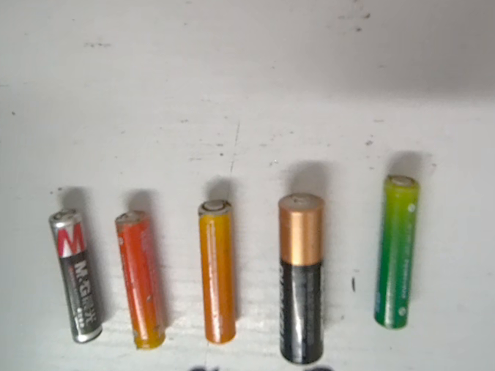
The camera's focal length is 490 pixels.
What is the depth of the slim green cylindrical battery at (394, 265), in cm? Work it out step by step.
Real size ≈ 4.5 cm
Edges: (390, 328), (402, 176)
Size in the image = √((402 - 390)² + (328 - 176)²) = 152 px
Distance from the camera = focal length × real size / size in the image = 490 × 4.5 / 152 = 14.5 cm
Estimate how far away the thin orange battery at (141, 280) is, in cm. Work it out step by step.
Real size ≈ 4.4 cm
Edges: (130, 211), (152, 347)
Size in the image = √((152 - 130)² + (347 - 211)²) = 138 px
Distance from the camera = focal length × real size / size in the image = 490 × 4.4 / 138 = 15.6 cm
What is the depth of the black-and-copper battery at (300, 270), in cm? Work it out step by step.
Real size ≈ 5.0 cm
Edges: (300, 193), (300, 364)
Size in the image = 364 - 193 = 171 px
Distance from the camera = focal length × real size / size in the image = 490 × 5.0 / 171 = 14.3 cm
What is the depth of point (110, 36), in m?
0.15
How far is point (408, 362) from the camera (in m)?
0.16
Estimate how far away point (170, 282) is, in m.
0.17
